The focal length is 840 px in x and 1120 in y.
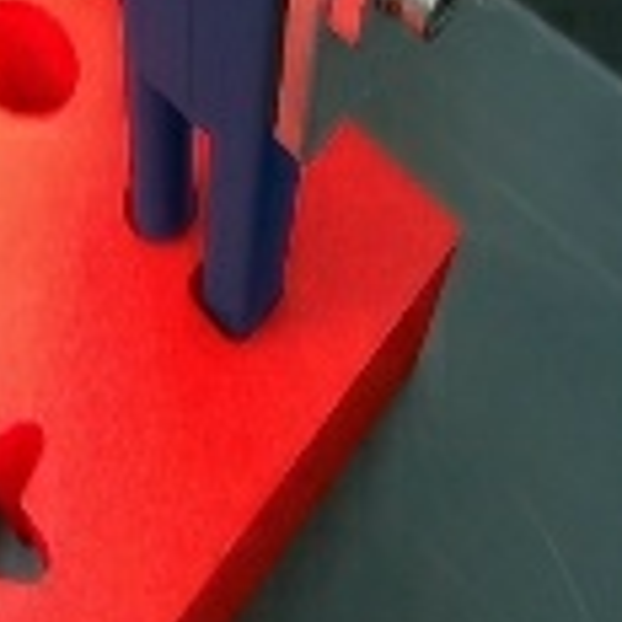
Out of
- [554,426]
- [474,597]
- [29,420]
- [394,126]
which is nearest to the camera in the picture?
[29,420]

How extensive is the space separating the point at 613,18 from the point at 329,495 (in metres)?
0.151

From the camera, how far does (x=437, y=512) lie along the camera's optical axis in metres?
0.232

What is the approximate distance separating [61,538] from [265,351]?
0.174 feet

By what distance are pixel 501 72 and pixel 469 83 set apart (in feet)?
0.039

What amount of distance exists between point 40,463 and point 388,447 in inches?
3.93

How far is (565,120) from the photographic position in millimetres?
286

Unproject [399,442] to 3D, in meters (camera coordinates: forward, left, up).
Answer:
(0.238, -0.023, -0.026)

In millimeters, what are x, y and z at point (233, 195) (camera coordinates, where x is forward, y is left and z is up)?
(158, 15, 16)

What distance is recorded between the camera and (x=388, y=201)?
208 millimetres

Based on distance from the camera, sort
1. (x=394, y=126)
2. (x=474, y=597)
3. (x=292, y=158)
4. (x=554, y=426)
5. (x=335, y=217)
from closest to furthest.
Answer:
1. (x=292, y=158)
2. (x=335, y=217)
3. (x=474, y=597)
4. (x=554, y=426)
5. (x=394, y=126)

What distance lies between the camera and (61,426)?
0.577 feet

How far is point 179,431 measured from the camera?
179 millimetres

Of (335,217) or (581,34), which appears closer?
(335,217)

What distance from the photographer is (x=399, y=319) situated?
0.197 metres

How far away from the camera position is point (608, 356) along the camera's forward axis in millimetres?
256

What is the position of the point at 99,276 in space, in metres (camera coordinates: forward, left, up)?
(0.190, 0.049, 0.006)

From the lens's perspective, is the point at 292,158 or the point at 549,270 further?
the point at 549,270

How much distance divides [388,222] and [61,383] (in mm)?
82

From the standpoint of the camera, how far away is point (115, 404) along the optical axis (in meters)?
0.179

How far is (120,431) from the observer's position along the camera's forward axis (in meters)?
0.177

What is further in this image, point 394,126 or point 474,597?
point 394,126

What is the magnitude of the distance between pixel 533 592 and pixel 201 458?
3.80 inches
